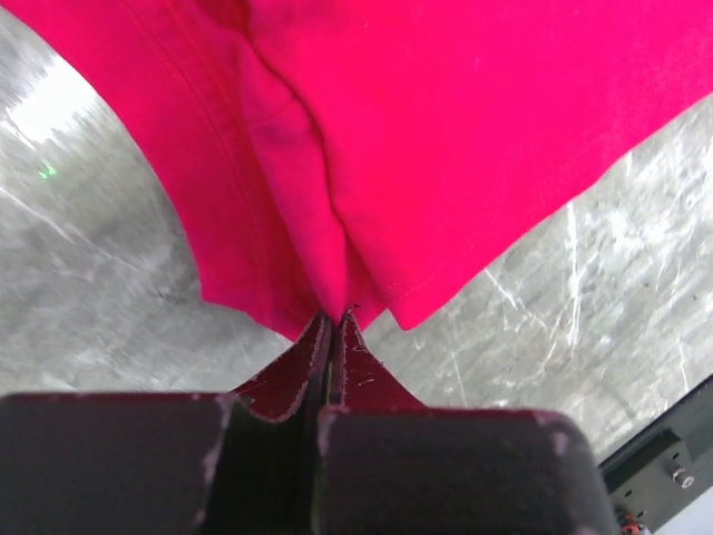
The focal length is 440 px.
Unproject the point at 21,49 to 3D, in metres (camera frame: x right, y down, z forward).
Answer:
(-0.079, -0.052, 0.103)

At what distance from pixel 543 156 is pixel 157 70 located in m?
0.130

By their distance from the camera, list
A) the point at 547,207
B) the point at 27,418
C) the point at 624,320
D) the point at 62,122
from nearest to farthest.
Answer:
the point at 27,418 < the point at 62,122 < the point at 547,207 < the point at 624,320

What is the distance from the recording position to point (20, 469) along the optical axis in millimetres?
30

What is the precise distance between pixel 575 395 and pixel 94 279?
9.35 inches

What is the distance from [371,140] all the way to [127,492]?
120 mm

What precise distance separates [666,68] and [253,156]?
0.509 ft

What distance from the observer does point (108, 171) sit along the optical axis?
0.391 feet

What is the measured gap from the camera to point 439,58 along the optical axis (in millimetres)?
131

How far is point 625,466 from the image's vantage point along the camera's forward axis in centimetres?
28.9

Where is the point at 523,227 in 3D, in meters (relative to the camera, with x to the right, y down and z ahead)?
(0.066, -0.017, 0.172)

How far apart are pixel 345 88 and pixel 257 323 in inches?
3.29

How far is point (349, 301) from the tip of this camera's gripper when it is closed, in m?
0.009

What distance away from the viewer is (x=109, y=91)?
4.36 inches

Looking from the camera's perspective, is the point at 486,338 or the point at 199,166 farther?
the point at 486,338

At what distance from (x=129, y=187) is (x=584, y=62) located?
0.152 meters

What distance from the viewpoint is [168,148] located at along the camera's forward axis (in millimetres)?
121

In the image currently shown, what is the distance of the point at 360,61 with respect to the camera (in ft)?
0.406

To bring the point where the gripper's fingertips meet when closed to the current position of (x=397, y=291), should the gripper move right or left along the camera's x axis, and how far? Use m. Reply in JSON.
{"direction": "right", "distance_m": 0.021}

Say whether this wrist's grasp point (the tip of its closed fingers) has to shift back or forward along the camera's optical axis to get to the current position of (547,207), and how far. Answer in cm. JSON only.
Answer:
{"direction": "forward", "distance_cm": 2.2}

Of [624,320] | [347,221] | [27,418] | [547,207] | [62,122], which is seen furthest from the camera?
[624,320]

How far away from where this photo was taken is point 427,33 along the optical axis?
126 mm

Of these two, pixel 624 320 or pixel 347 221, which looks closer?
pixel 347 221

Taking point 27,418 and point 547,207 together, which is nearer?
point 27,418

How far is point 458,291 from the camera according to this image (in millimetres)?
179

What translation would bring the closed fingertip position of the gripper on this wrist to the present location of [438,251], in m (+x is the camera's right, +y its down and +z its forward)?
(0.036, -0.025, 0.010)

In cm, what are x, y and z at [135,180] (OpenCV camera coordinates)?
(-6.2, -2.5, 12.2)
